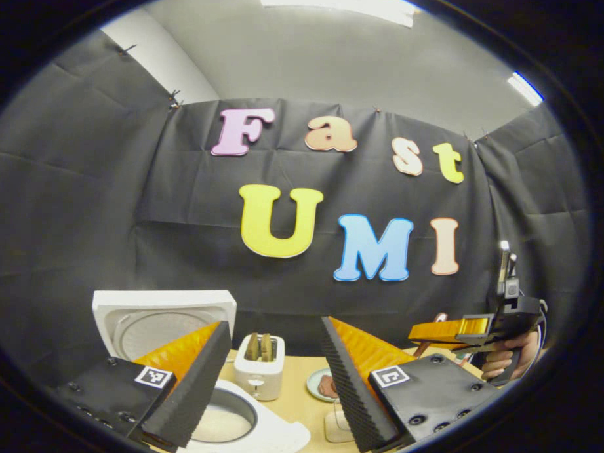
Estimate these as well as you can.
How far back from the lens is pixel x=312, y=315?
82.4 centimeters.

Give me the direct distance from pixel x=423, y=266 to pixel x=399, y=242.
19.3 centimeters.

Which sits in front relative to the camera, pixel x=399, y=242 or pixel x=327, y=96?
Pixel x=399, y=242.

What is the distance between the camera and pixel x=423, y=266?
87.6 centimeters.

